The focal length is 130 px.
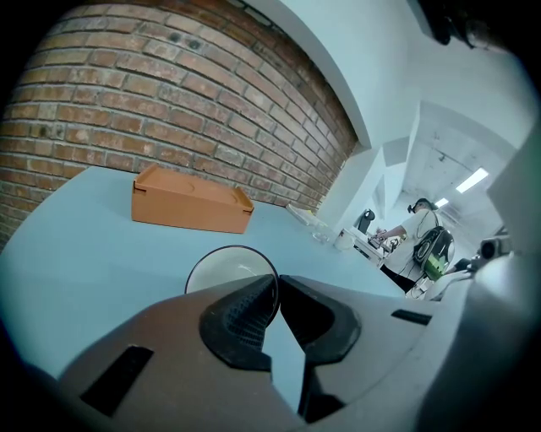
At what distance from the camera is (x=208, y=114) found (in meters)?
0.311

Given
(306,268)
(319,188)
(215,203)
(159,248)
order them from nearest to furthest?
(159,248), (215,203), (306,268), (319,188)

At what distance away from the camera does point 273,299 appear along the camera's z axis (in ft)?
0.326

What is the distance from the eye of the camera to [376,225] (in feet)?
10.394

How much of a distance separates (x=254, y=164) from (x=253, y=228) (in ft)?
0.926

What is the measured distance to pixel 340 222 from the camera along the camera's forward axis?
86.1 centimetres

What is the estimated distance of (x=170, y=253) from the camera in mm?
164

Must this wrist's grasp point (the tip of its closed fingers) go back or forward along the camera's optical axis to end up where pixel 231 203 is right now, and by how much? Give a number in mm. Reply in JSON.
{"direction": "forward", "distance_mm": 145}

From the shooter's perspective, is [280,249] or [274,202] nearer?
[280,249]

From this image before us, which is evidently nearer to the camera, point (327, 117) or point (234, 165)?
point (234, 165)

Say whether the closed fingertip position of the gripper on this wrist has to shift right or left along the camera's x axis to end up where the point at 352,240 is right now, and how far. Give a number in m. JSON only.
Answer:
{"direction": "right", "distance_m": 0.336}

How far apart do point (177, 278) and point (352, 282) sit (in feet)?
1.502

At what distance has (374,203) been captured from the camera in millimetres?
2094

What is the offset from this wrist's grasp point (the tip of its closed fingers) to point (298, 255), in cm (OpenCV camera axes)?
(6.9, 6.2, 23.8)

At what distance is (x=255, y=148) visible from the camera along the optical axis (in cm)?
46.2

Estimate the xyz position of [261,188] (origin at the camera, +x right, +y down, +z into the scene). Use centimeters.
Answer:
(-4.7, -12.2, 58.3)

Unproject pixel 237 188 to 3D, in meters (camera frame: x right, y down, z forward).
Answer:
(-0.096, -0.075, 0.352)

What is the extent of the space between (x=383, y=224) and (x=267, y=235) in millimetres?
4625

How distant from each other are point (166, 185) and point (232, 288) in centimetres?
22.5

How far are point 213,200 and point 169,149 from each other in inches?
10.95

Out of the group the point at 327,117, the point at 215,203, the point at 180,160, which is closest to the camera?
the point at 215,203

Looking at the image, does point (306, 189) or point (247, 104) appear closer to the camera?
point (247, 104)

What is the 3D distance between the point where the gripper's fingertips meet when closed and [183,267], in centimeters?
14.8

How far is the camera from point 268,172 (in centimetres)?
55.5

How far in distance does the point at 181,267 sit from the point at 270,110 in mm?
545

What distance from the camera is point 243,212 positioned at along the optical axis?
276 mm

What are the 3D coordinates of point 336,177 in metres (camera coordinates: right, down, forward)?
(0.481, -0.279, 0.875)
